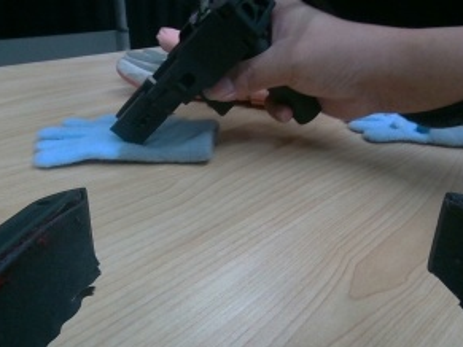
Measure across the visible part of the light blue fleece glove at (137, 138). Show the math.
Actual size ~ 13.6 cm
Opposite edges: (36, 141), (213, 137)
Size in pixels = sqrt((213 - 36)**2 + (141 - 137)**2) = 177 px
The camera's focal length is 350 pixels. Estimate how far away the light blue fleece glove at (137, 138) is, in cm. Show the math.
Distance from the camera = focal length * actual size / size in pixels = 350 * 13.6 / 177 = 26.9 cm
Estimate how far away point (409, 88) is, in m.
0.216
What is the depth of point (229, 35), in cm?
20.7
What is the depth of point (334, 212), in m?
0.217
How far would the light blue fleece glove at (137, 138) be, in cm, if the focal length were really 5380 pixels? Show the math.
Distance from the camera = focal length * actual size / size in pixels = 5380 * 13.6 / 177 = 413.4 cm
